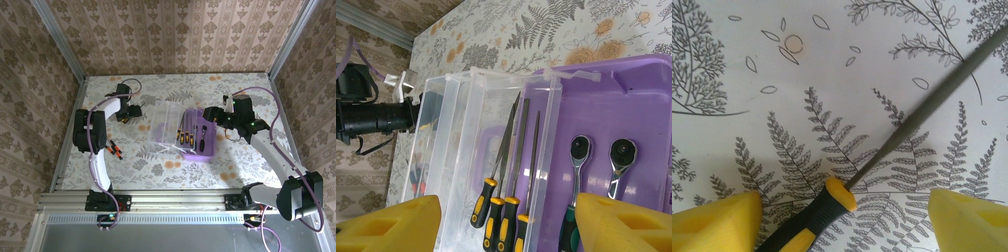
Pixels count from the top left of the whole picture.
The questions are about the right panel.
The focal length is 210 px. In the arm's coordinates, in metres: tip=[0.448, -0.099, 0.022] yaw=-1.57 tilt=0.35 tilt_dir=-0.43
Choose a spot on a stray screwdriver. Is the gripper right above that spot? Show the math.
Stray screwdriver: pixel (821, 215)
Going straight down, the gripper lands at: (845, 201)
Error right in the image: about -0.012 m
Error up in the image: about -0.005 m
Image right, in the arm's axes = (cos(yaw), sin(yaw)) = (cos(-1.57), sin(-1.57)) = (0.001, -1.000)
Image up, in the arm's axes = (-sin(yaw), cos(yaw)) = (1.000, 0.001)
Move = error right * image right + error up * image up = -0.012 * (0.001, -1.000) + (-0.005) * (1.000, 0.001) = (-0.005, 0.012) m
New position = tip + move = (0.448, -0.099) + (-0.005, 0.012) = (0.443, -0.087) m
Length of the move = sqrt((-0.005)^2 + 0.012^2) = 0.013 m
Lined up (within 0.02 m)? 0.013 < 0.02, so yes
